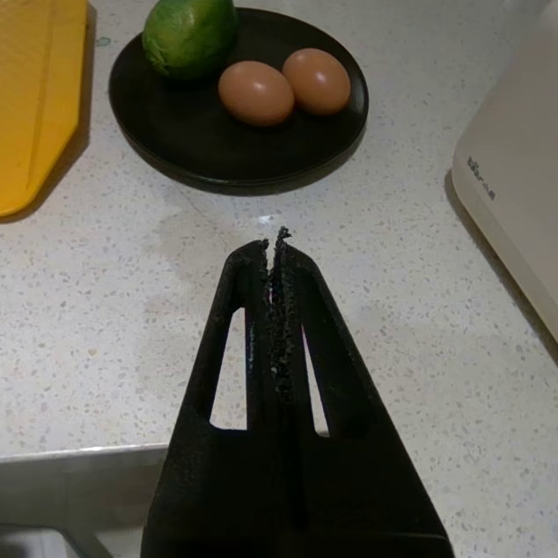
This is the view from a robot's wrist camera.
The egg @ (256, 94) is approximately 55 mm in width.
